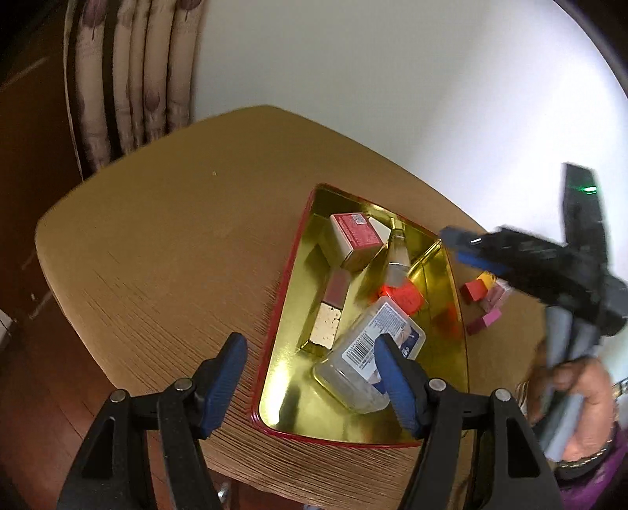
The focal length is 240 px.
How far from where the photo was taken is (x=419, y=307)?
0.23 m

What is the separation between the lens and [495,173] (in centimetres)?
38.3

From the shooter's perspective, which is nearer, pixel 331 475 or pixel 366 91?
pixel 331 475

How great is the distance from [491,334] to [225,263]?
341mm

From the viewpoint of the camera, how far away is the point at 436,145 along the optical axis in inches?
16.55

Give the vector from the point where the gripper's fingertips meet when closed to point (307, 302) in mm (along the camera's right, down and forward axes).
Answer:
(-3, -5, 79)

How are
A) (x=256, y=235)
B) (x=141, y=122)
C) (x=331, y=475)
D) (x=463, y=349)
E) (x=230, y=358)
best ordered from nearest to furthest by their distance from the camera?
(x=230, y=358) → (x=331, y=475) → (x=463, y=349) → (x=256, y=235) → (x=141, y=122)

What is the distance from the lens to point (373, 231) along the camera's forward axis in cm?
22.7

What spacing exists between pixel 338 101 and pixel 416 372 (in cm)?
56.0

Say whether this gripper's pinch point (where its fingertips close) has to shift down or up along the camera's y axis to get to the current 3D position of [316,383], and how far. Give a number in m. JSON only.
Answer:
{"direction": "down", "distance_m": 0.053}

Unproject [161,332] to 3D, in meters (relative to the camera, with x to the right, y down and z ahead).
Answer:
(-0.116, 0.049, 0.159)

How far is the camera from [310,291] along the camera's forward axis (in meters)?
0.22

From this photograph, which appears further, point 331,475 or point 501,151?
point 501,151

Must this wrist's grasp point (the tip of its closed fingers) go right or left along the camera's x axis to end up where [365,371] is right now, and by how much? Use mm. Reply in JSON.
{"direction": "right", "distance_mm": 38}

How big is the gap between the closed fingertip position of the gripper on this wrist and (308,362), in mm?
62

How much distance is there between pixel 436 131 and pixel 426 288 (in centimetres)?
36.6

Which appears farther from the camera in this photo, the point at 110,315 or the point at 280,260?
the point at 280,260

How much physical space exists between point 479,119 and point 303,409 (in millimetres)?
565

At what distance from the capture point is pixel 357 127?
47.6cm

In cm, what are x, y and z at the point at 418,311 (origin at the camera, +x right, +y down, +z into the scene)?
(11.3, 4.5, 23.4)

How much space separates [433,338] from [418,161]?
41.4 centimetres

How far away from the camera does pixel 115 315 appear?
15.0cm

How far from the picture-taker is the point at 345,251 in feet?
0.70

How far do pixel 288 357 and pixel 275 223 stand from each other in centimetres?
14.4

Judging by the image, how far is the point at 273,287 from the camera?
8.28 inches

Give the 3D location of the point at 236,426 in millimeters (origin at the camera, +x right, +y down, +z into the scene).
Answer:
(-51, 110, 137)

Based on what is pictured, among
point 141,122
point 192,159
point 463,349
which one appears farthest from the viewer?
point 141,122
